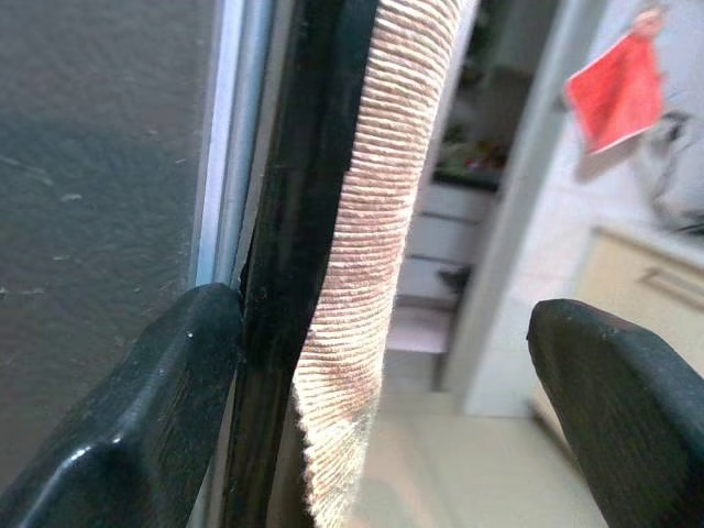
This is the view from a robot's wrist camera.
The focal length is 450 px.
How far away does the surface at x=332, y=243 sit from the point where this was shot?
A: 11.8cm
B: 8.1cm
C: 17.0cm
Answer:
B: 8.1cm
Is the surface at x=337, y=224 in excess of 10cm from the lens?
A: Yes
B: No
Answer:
B: No
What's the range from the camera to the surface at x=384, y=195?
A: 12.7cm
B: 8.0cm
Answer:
B: 8.0cm
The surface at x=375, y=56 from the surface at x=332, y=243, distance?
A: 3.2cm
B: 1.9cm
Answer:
A: 3.2cm
